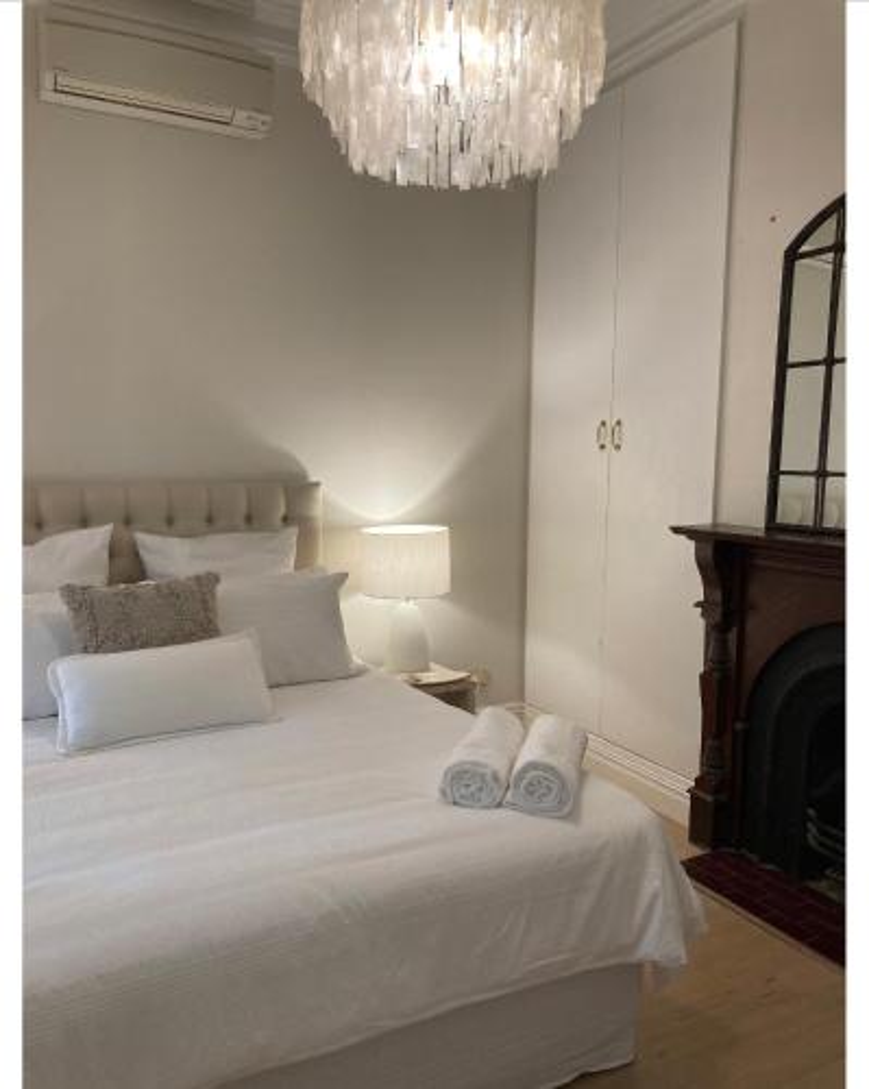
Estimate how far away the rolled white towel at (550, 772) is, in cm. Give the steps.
Edge pixels: (562, 716), (537, 815)
Physical size ≈ 22.6 cm
Size in the image = √((562 - 537)² + (815 - 716)²) = 102 px
Focal length ≈ 920 px
Distance from the camera = focal length × physical size / size in the image = 920 × 22.6 / 102 = 203.8 cm
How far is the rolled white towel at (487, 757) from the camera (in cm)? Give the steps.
Edge pixels: (497, 706), (465, 808)
Physical size ≈ 23.9 cm
Size in the image = √((497 - 465)² + (808 - 706)²) = 107 px
Distance from the camera = focal length × physical size / size in the image = 920 × 23.9 / 107 = 205.5 cm
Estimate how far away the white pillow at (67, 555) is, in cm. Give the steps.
Edge pixels: (22, 567), (109, 554)
Physical size ≈ 29.2 cm
Size in the image = √((109 - 22)² + (567 - 554)²) = 88 px
Distance from the camera = focal length × physical size / size in the image = 920 × 29.2 / 88 = 305.3 cm
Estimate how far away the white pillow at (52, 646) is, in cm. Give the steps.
Edge pixels: (49, 592), (48, 717)
Physical size ≈ 36.2 cm
Size in the image = √((49 - 48)² + (717 - 592)²) = 125 px
Distance from the camera = focal length × physical size / size in the image = 920 × 36.2 / 125 = 266.4 cm
